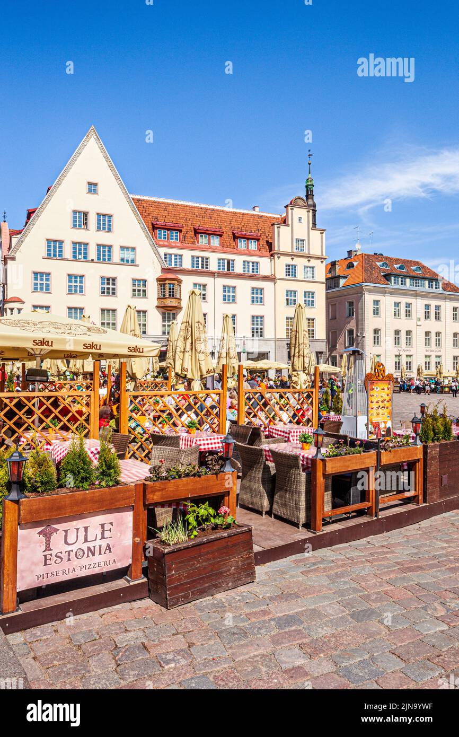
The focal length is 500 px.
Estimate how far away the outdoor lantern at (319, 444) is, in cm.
632.8
